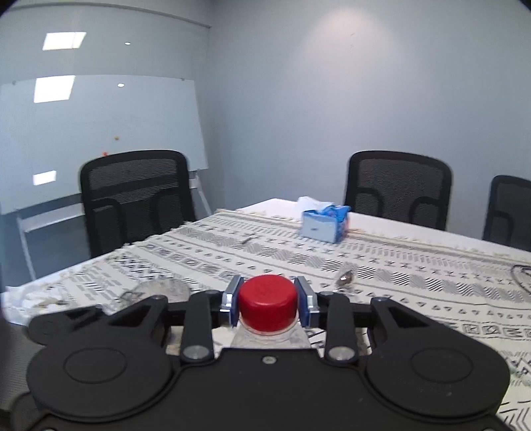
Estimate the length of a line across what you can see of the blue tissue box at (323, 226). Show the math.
Actual span ≈ 9.6 cm
Endpoints: (322, 241), (326, 207)
Apparent span = √((326 - 322)² + (241 - 207)²) = 34 px
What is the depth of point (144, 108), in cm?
169.9
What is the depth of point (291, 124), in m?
1.82
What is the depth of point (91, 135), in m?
1.37
